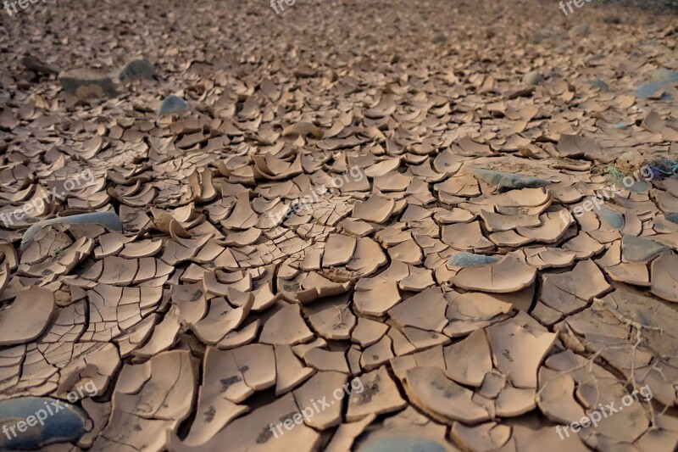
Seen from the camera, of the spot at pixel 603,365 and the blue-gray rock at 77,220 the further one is the blue-gray rock at 77,220.
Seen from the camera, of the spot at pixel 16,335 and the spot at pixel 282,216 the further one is the spot at pixel 282,216.
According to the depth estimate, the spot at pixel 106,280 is 41.3 inches from the camera.
